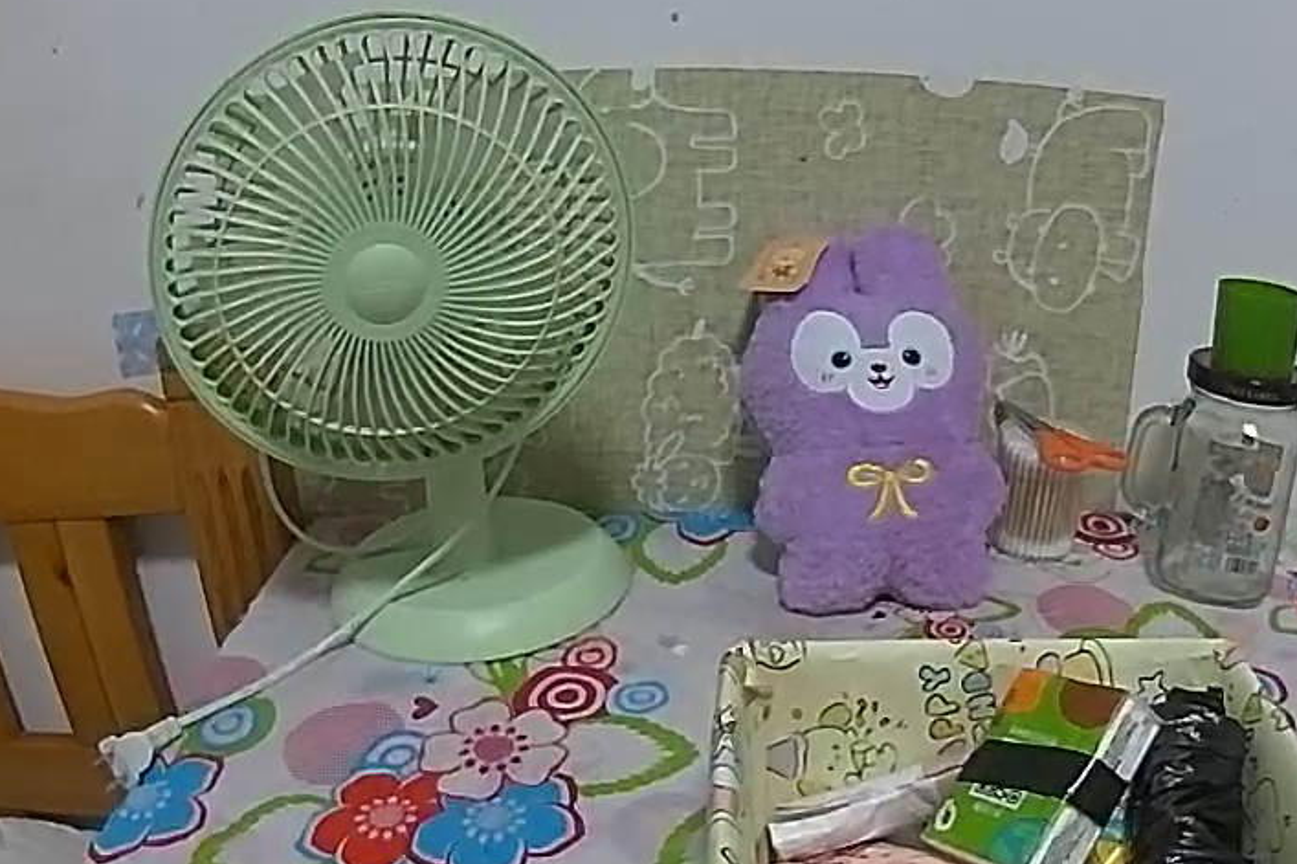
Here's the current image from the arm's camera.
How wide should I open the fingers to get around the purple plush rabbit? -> About 12.6 cm, judging by the image.
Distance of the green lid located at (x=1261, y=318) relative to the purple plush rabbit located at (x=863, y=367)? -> They're about 22.5 cm apart.
